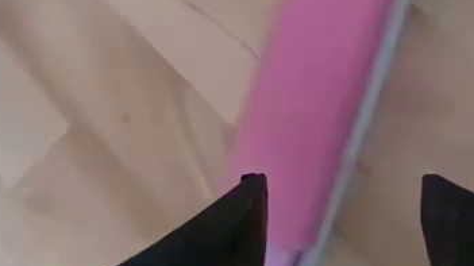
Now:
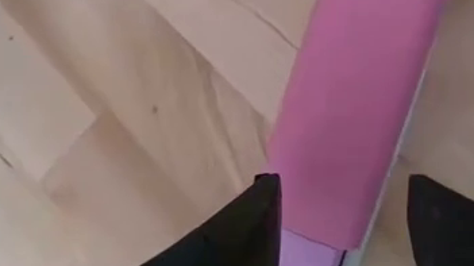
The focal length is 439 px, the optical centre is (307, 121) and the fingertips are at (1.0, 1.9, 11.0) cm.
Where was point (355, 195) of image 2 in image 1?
[308, 198]
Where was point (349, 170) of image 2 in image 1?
[303, 174]
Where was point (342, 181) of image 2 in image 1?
[297, 184]
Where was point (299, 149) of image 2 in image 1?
[258, 150]
